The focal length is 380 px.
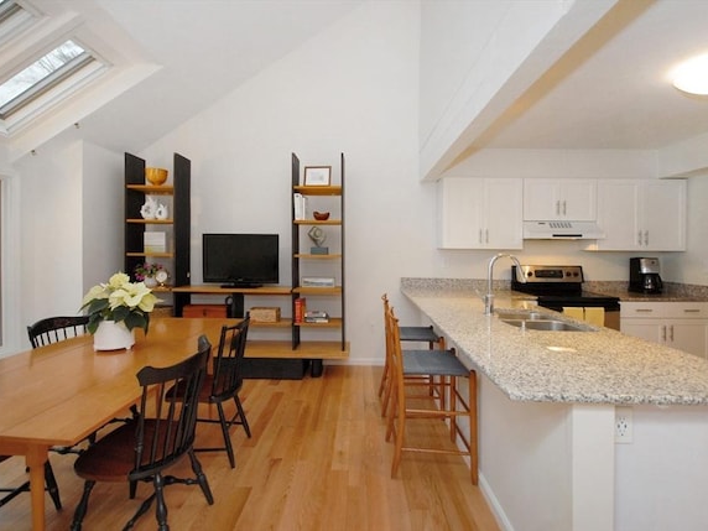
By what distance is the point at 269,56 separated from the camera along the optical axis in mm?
4151

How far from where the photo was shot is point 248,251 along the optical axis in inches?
159

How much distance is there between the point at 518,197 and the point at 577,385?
304 centimetres

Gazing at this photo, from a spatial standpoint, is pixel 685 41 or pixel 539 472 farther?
pixel 685 41

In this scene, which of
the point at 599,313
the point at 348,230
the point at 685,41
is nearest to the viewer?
the point at 685,41

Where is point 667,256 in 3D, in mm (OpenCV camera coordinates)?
(3375, -92, 4120)

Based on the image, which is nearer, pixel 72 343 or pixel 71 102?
pixel 72 343

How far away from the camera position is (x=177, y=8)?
9.38 feet

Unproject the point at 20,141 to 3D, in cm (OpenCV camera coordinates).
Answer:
(-289, -107, 328)

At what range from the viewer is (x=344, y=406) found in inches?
125

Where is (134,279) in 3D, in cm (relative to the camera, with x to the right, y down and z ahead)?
(-239, 15, 412)

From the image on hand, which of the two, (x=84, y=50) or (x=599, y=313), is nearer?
(x=84, y=50)

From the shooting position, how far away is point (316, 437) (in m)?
2.65

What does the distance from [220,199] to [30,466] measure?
3.46 meters

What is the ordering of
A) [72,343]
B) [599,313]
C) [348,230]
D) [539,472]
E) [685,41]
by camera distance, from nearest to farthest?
1. [539,472]
2. [685,41]
3. [72,343]
4. [599,313]
5. [348,230]

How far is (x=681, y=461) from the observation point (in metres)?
1.29

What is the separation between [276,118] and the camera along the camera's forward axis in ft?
14.2

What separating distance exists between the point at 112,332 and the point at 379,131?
10.9 feet

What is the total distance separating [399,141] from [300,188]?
1272mm

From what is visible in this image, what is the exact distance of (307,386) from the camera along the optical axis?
3.66 metres

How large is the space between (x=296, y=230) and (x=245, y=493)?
251 cm

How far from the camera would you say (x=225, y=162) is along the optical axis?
4.34 metres

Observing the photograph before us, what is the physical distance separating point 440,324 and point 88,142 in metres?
3.71
